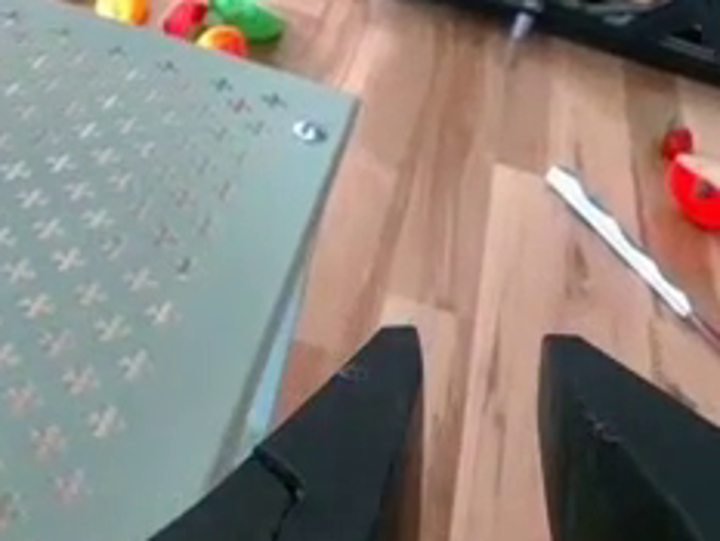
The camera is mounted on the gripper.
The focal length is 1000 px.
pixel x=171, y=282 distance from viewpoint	22.3 centimeters.
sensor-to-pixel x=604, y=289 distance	52.1 centimeters.
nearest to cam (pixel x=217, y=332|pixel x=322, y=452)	Pixel x=322, y=452.
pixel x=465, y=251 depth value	51.5 centimeters.
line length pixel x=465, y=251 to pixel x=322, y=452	44.3 centimeters.
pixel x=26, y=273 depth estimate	21.5 centimeters.
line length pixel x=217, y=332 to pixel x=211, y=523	15.1 centimeters.
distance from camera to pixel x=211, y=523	6.6 centimeters.
